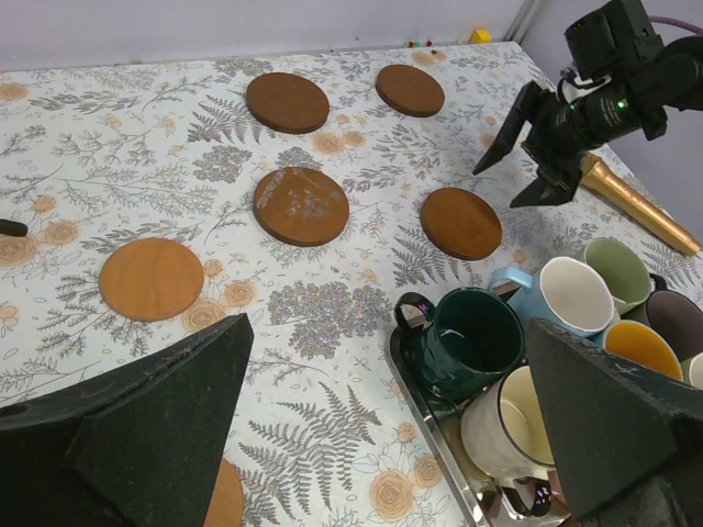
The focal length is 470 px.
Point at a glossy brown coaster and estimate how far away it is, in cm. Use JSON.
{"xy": [299, 203], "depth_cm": 54.0}
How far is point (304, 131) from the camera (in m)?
0.616
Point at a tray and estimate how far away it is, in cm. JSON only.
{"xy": [486, 507], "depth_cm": 42.9}
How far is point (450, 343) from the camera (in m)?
0.499
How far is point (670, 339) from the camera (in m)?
0.519
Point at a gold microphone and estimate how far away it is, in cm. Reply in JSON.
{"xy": [599, 180], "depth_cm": 71.6}
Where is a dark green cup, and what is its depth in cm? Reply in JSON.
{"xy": [467, 345], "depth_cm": 50.0}
